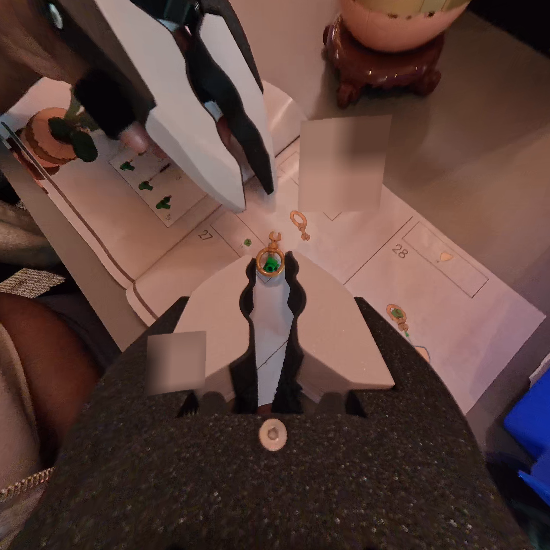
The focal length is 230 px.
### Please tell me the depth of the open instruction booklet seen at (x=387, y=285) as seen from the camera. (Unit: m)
It's roughly 0.147 m from the lens.

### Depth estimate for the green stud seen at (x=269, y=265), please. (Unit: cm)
It's about 14.5 cm away.

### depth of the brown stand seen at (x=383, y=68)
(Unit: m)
I'd estimate 0.152 m.

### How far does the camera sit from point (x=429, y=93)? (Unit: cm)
Roughly 17.0 cm.

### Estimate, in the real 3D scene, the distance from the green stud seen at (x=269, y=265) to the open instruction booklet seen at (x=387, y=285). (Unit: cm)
It's about 7.6 cm.

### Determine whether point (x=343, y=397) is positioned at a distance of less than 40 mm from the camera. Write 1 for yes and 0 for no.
0

